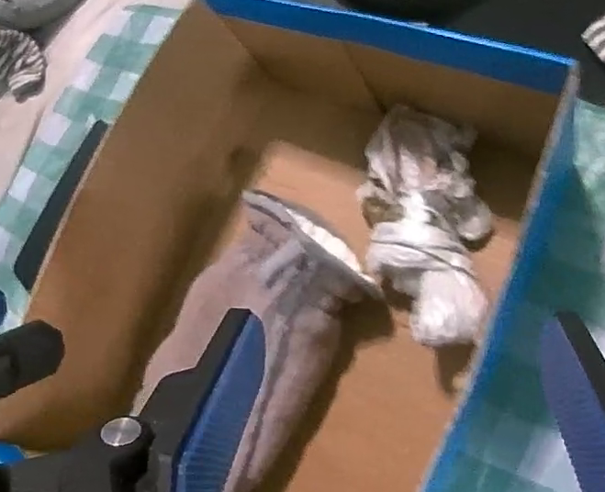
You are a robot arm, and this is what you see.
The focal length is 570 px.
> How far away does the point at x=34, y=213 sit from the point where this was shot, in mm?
469 millimetres.
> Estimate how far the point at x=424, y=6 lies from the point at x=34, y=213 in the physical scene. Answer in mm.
490 millimetres.
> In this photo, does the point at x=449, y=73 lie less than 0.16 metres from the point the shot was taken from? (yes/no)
No.
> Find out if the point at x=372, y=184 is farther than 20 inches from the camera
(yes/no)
No.
